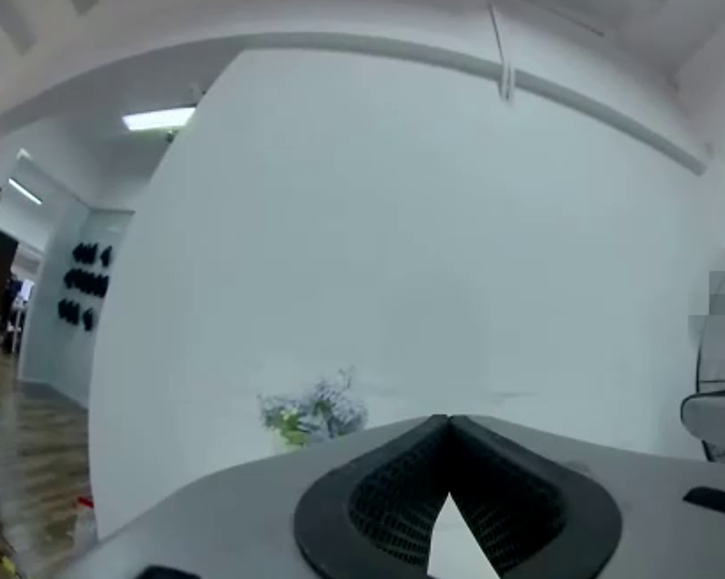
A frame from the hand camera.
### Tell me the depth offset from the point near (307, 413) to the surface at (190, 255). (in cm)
That's about 25.6 cm.

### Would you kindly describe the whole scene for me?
A black gripper points forward over a pale surface towards a large, plain white wall or panel, with a bunch of bluish-grey and green flowers or foliage in front of it. To the left, the view opens onto a room with a wood-look floor, a bright ceiling light and rows of dark objects on a wall. Part of a grey and black object shows at the right edge.

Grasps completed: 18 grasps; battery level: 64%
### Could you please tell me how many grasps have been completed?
18 grasps have been completed.

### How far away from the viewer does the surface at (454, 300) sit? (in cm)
Its depth is about 55.0 cm.

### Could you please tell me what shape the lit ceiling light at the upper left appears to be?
A long, narrow rectangle

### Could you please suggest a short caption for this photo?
Gripper facing a blank white wall

